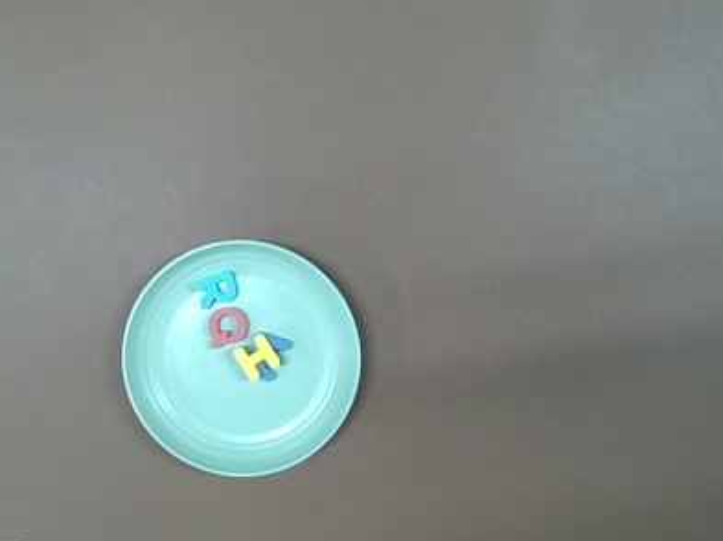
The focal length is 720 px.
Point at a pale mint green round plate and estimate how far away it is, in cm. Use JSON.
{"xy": [249, 414], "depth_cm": 61.8}
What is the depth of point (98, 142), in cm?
60.4
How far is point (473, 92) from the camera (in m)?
0.593
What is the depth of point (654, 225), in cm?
60.1
